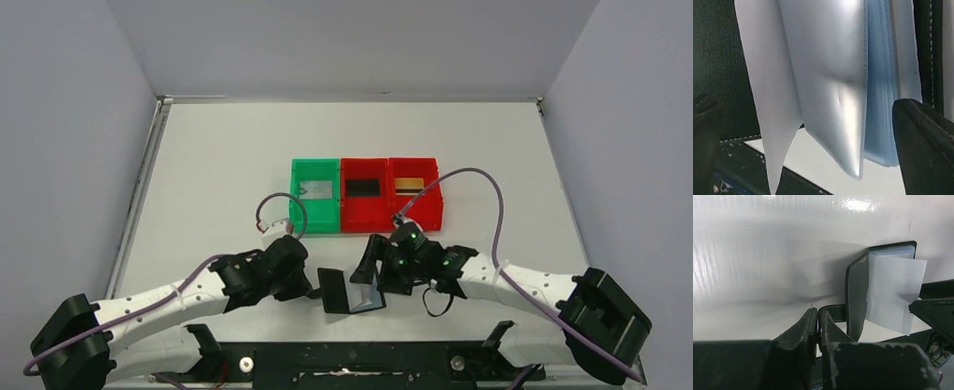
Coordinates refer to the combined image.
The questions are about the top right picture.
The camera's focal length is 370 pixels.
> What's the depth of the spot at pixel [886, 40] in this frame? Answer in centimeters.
Looks like 13.5 cm.
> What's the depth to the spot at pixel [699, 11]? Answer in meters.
The camera is 0.172 m from the spot at pixel [699, 11].
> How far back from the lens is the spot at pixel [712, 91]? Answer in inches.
Close to 7.6 in.
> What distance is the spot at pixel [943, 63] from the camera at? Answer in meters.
0.149 m.
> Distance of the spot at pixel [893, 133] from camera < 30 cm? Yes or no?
Yes.
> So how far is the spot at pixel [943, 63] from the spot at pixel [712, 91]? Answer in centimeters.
Looks like 11.8 cm.
